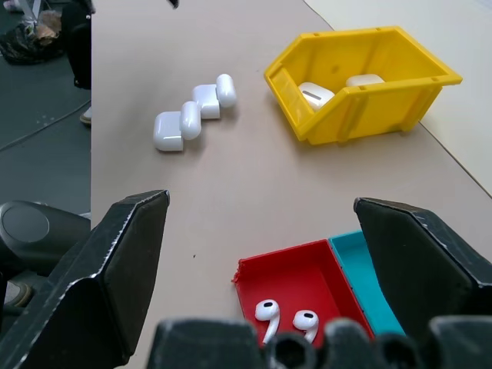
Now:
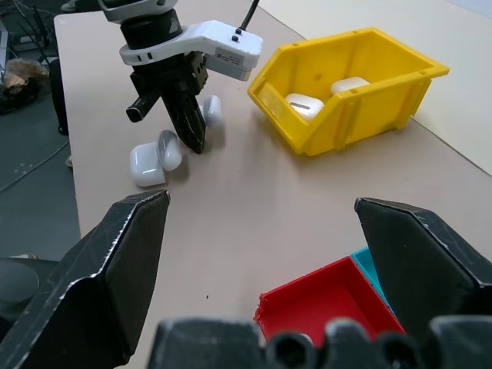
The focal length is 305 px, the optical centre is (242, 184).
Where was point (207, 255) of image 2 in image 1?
[200, 220]
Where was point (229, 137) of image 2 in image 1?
[240, 116]
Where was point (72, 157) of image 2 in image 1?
[92, 114]
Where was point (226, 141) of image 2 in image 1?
[237, 119]
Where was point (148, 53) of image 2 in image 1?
moved
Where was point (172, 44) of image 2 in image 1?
moved
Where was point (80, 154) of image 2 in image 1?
[99, 112]
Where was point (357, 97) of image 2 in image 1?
[364, 94]
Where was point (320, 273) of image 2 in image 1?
[298, 250]
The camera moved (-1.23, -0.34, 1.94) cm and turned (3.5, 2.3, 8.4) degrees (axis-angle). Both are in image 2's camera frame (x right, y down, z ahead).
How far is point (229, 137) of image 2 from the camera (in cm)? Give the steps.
Match in image 1: (240, 116)
Lens distortion: small
Without the rotation = (240, 116) rotated by (-3.5, -2.3, -8.4) degrees = (219, 137)
Disparity in x = 219 − 229 = -10 px
Pixels from centre = 219 − 242 = -23 px
Depth = (focal length × move right − pixels from centre × move ahead) ÷ disparity = (305 × (-1.23) − (-23) × 1.94) ÷ (-10) = (-375.15 − (-44.62)) ÷ (-10) = -330.53 ÷ (-10) = 33.1 cm
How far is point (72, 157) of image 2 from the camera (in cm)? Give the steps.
Match in image 1: (92, 114)
Lens distortion: small
Without the rotation = (92, 114) rotated by (-3.5, -2.3, -8.4) degrees = (71, 156)
Disparity in x = 71 − 72 = -1 px, too small to triangulate
Depth ≈ 32.0 cm
